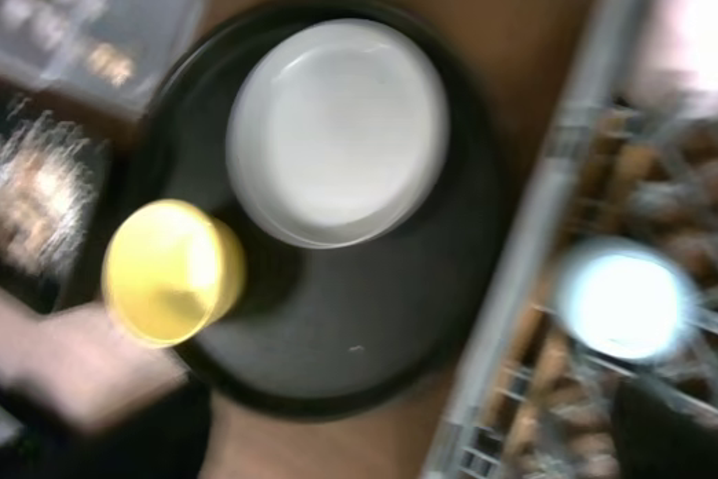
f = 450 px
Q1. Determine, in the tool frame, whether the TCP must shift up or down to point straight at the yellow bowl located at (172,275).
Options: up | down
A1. down

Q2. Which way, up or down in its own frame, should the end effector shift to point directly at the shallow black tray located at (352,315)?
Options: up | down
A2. down

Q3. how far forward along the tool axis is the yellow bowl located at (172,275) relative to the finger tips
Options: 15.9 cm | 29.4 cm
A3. 29.4 cm

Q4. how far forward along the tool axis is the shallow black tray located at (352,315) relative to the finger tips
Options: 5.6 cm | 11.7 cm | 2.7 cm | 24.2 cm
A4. 24.2 cm

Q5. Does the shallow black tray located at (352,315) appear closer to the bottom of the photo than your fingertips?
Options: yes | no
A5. no

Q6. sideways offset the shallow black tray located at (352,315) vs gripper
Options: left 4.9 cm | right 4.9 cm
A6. left 4.9 cm

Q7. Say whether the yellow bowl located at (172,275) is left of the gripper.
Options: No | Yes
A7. Yes

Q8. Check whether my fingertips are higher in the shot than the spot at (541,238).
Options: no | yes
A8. no

